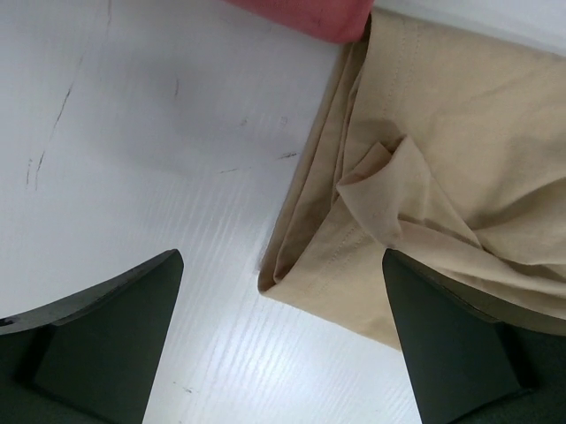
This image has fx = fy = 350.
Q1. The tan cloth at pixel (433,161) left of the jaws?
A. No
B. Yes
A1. A

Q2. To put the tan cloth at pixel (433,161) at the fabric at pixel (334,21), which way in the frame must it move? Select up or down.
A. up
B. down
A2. A

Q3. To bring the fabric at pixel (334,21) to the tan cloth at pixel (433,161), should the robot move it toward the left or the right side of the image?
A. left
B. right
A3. B

